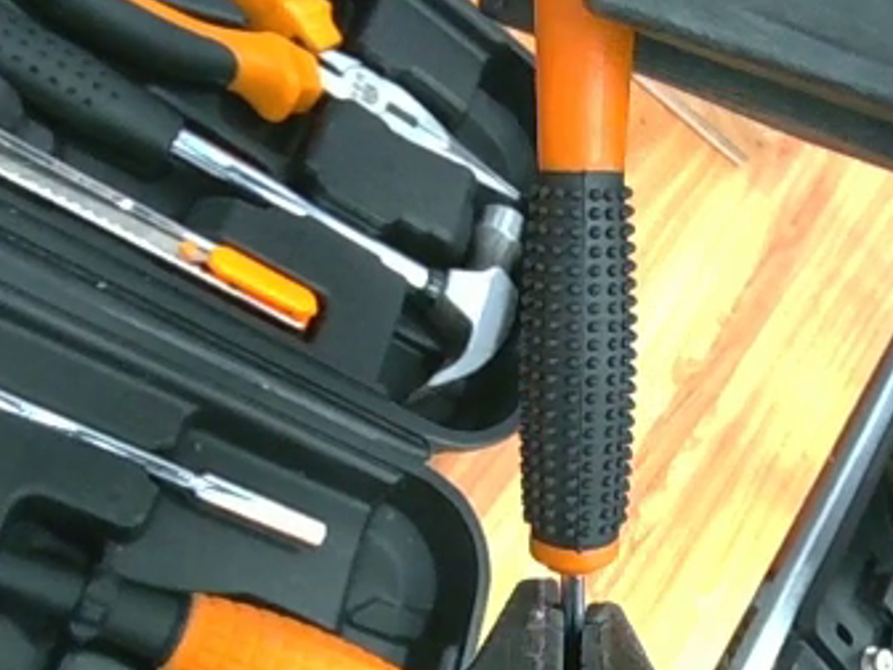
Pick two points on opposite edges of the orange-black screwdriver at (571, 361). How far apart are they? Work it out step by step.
True size ≈ 1.2 cm
Endpoints: (521, 361), (633, 361)
Size in the image = 633 - 521 = 112 px
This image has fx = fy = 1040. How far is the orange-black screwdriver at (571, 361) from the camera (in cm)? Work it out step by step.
Distance from the camera = focal length * true size / size in the image = 1040 * 1.2 / 112 = 11.1 cm
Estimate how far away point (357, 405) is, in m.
0.268
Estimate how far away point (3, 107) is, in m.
0.240
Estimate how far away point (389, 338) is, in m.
0.287
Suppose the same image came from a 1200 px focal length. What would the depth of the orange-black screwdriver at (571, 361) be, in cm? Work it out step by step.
Distance from the camera = focal length * true size / size in the image = 1200 * 1.2 / 112 = 12.9 cm
